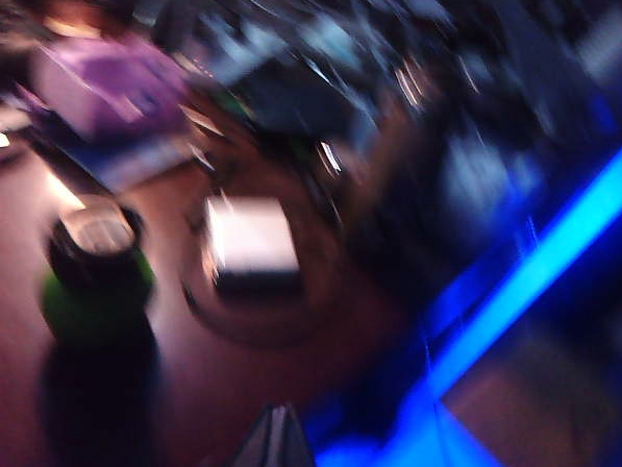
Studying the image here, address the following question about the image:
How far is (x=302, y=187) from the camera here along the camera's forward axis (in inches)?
23.58

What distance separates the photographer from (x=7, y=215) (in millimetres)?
454

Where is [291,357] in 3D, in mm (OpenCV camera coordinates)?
(-17, 107, 415)

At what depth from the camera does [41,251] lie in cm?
43.3

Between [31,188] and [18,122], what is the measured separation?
106mm

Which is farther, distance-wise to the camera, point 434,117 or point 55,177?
point 55,177

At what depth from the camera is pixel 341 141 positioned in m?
0.641

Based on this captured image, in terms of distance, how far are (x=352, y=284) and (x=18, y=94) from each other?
1.491 feet

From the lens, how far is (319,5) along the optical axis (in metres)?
1.036

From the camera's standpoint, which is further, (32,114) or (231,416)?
(32,114)

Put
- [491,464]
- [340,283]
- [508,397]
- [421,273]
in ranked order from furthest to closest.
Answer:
[421,273]
[340,283]
[508,397]
[491,464]

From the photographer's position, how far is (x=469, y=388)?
1.307 ft

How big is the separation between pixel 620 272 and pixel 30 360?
666 mm

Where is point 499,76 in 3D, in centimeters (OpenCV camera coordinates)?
(29.5, -24.6, 73.5)

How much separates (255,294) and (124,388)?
14.0 centimetres

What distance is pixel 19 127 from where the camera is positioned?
0.537 m

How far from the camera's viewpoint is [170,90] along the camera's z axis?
56.6cm

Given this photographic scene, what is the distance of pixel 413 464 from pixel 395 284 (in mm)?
179

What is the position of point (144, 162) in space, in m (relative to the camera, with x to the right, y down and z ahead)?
(-0.189, -0.081, 0.545)

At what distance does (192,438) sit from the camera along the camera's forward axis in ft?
1.136

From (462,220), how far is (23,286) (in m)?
0.442

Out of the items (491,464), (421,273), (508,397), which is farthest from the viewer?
(421,273)
